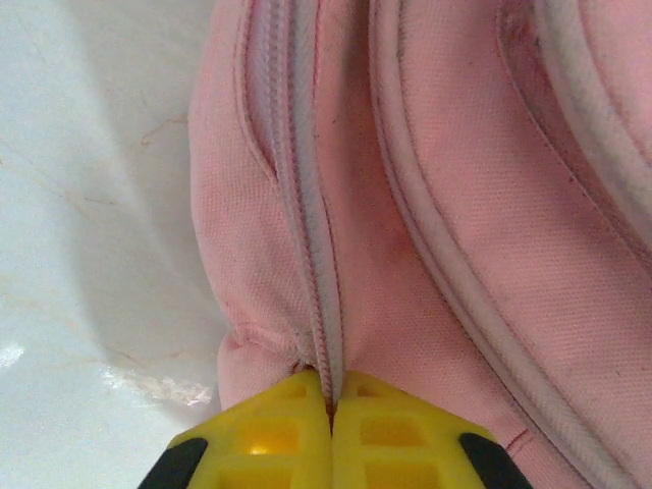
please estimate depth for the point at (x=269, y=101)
The point at (x=269, y=101) has a depth from the camera of 8.6 cm.
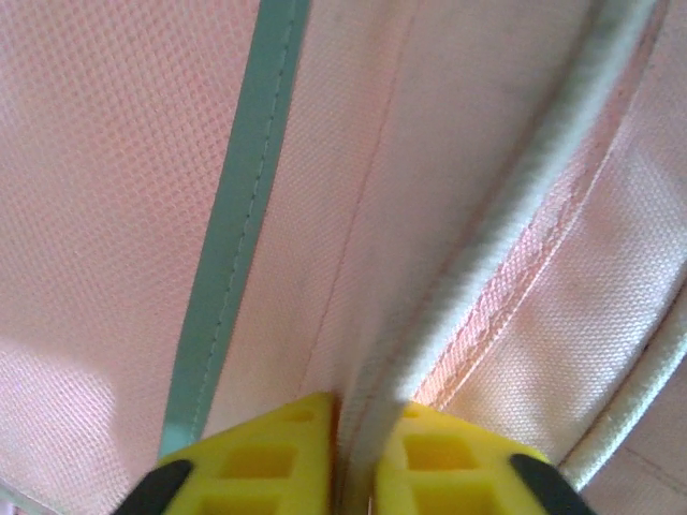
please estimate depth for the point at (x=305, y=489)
The point at (x=305, y=489) has a depth from the camera of 5.7 cm.
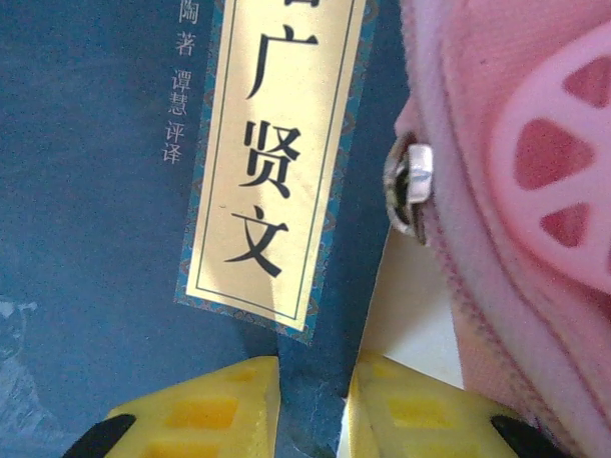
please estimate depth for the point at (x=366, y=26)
The point at (x=366, y=26) has a depth from the camera of 6.5 cm.
